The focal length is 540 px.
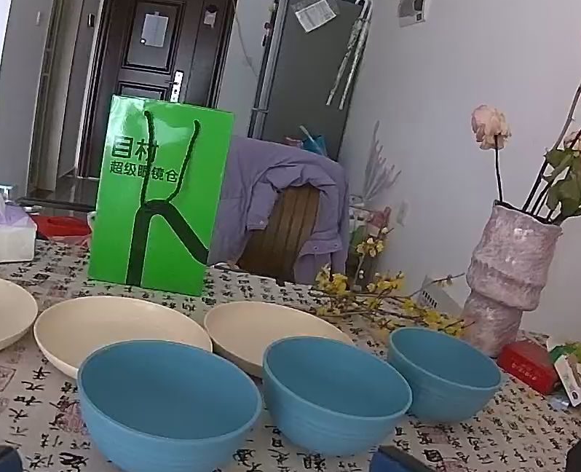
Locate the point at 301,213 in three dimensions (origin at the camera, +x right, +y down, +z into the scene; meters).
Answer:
(0.033, -0.066, 1.560)

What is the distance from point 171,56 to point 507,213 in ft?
15.810

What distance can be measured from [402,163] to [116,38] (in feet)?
12.066

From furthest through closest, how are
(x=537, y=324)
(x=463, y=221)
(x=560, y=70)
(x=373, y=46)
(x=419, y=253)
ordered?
1. (x=373, y=46)
2. (x=419, y=253)
3. (x=463, y=221)
4. (x=560, y=70)
5. (x=537, y=324)

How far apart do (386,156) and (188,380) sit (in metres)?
2.357

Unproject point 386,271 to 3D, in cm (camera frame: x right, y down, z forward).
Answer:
(43.2, 14.9, 240.5)

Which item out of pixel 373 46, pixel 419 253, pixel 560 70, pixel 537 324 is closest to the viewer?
pixel 537 324

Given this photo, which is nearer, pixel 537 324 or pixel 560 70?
pixel 537 324

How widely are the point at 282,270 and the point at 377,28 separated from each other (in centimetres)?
222.0

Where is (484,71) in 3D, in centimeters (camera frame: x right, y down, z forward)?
(72.5, -61.7, 185.6)

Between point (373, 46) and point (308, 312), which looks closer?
point (308, 312)

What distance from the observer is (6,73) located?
2.792 meters

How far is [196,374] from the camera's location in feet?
1.618

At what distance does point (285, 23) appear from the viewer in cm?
334.1

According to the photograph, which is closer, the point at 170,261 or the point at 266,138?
the point at 170,261

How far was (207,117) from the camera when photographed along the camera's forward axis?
0.768m

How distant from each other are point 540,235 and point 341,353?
45.2cm

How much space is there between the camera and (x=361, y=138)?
316.6cm

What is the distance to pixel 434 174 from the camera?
2.159m

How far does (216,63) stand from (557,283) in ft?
14.898

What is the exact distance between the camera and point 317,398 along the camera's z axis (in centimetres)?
57.8

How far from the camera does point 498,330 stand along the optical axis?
0.883 metres

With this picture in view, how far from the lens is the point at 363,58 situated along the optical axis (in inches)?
134.45
